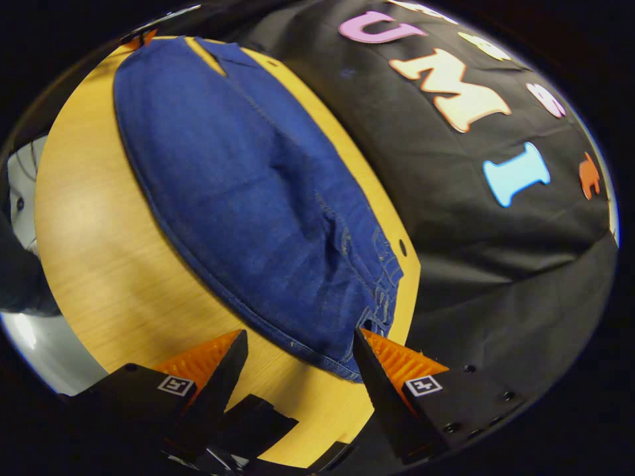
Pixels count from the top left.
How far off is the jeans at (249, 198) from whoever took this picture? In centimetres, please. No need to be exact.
21 centimetres.
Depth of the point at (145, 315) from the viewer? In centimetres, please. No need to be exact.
10 centimetres.
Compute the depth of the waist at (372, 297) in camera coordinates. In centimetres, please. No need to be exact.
29 centimetres.
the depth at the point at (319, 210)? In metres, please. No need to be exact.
0.30 metres.
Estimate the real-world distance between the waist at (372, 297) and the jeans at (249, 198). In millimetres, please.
223 millimetres.
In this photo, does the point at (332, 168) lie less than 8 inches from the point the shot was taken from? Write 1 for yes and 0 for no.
0
